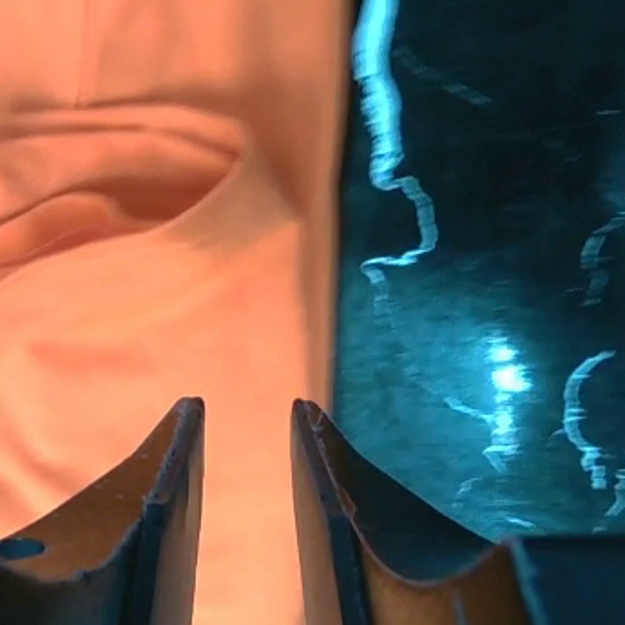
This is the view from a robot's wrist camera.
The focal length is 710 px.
Q1. How far should the hand move laterally to line up with the orange cloth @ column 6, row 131 (millimeters)? A rough figure will do. Digits only. Count right as positive.
A1. -60

Q2. how far in front of the tool tip is the orange cloth, along the approach
Use millimeters. A rough figure will do. Digits only.
A2. 70

